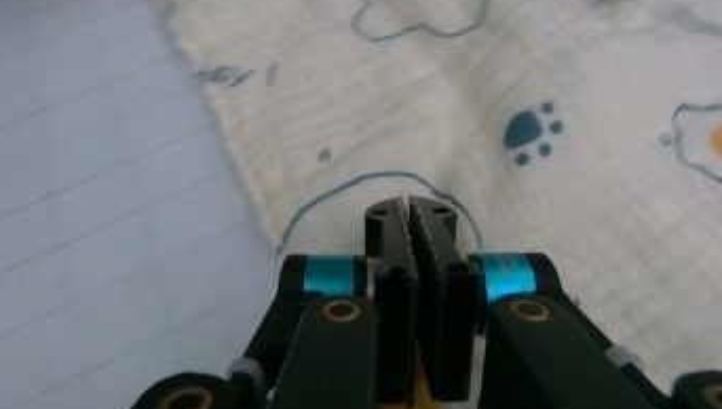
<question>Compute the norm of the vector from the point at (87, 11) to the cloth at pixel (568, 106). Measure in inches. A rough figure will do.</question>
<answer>About 7in, straight-line.</answer>
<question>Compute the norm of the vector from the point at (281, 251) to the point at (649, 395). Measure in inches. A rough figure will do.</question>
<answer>About 3in, straight-line.</answer>
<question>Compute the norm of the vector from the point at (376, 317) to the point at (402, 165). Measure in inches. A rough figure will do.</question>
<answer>About 3in, straight-line.</answer>
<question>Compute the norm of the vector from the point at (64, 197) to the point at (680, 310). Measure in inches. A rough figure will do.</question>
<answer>About 7in, straight-line.</answer>
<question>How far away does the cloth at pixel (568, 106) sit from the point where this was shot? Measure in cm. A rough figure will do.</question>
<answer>That's 13cm.</answer>
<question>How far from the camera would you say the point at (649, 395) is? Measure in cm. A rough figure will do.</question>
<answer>Maybe 6cm.</answer>
